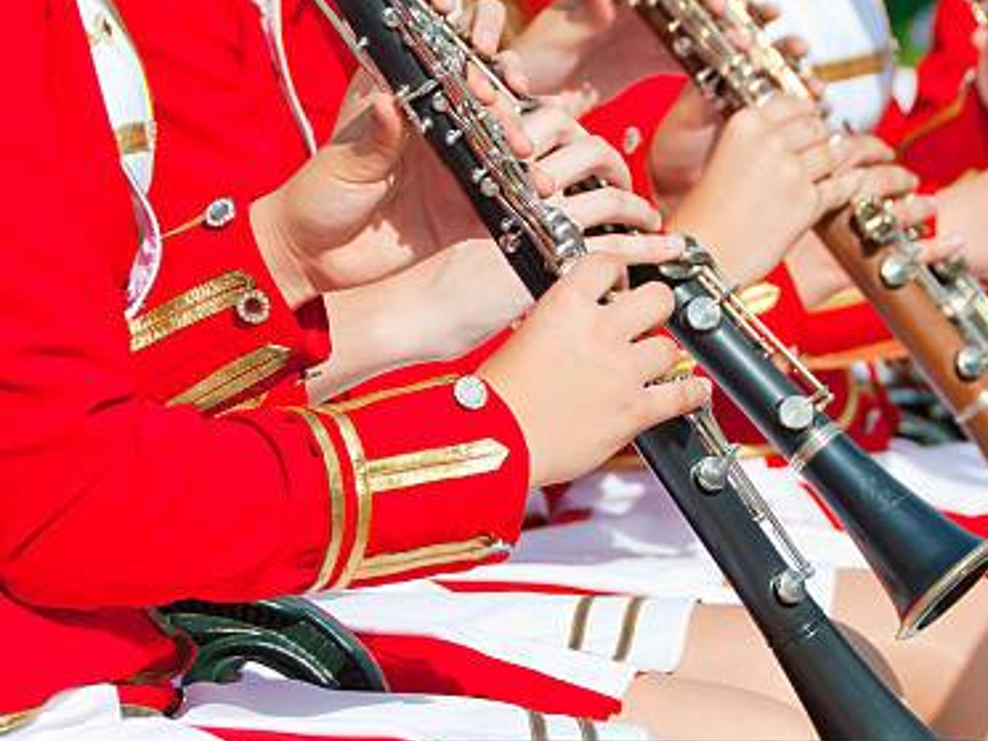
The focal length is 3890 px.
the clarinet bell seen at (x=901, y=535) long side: 10 centimetres
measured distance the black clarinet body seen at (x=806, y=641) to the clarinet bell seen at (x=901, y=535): 8 centimetres
